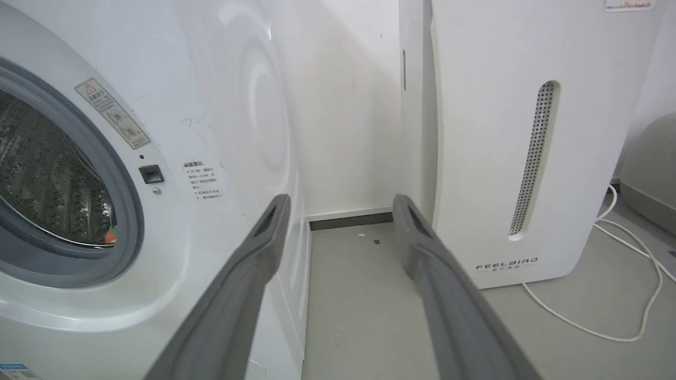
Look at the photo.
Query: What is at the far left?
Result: It is a white front-loading washing machine with its drum visible.
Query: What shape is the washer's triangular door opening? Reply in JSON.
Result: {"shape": "round", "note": "The door opening is round, not triangular."}
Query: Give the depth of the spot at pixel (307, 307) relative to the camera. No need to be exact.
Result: The spot at pixel (307, 307) sits about 67 cm away.
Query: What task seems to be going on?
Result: The task isn't clear, but the empty gripper is facing a gap between two white appliances, perhaps to do some laundry.
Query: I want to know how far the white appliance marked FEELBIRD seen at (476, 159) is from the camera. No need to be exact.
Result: Approximately 45 cm.
